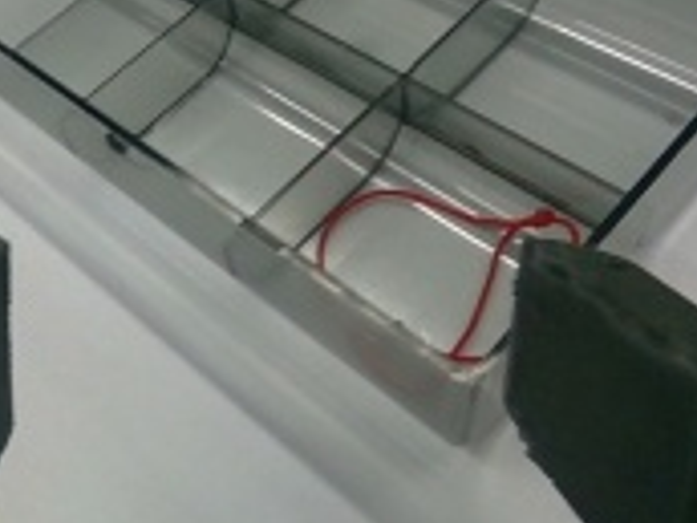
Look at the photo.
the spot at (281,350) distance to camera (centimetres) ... 20.3
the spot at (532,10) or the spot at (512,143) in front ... spot at (512,143)
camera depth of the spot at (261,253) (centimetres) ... 17.4
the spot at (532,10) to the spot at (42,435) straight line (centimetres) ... 16.9
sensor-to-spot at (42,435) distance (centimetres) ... 19.3
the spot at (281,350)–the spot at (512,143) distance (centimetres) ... 6.8
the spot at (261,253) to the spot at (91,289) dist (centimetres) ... 6.1
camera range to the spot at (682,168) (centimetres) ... 18.6
